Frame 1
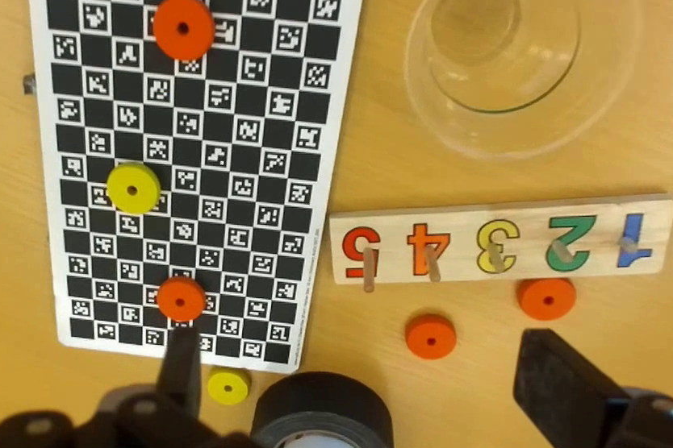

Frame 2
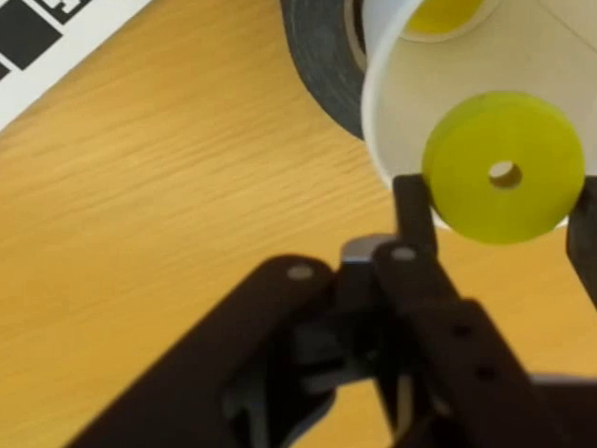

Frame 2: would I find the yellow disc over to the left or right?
right
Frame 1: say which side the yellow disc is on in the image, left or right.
left
